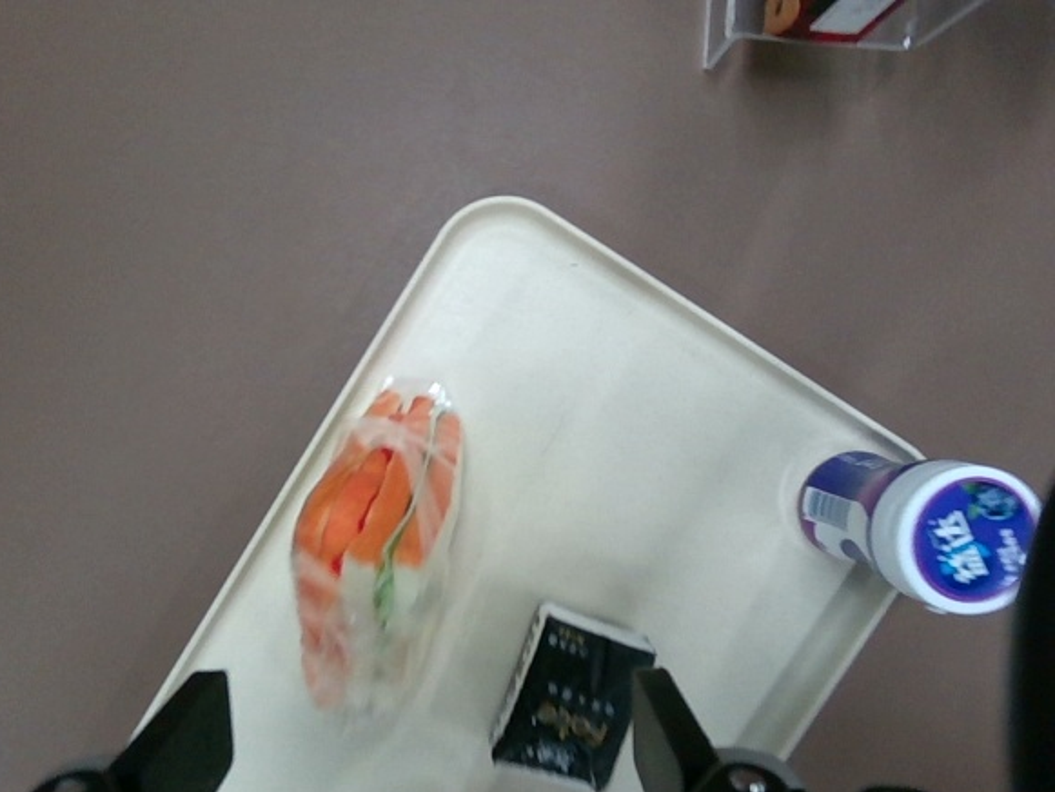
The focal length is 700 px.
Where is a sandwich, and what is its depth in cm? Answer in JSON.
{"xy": [374, 544], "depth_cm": 22.3}
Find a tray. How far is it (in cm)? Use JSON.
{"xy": [620, 436], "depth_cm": 32.5}
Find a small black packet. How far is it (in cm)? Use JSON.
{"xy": [576, 700], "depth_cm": 30.4}
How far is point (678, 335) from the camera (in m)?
0.32
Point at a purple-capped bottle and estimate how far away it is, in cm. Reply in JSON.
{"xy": [939, 531], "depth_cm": 24.5}
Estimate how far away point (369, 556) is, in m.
0.22
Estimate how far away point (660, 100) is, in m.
0.32
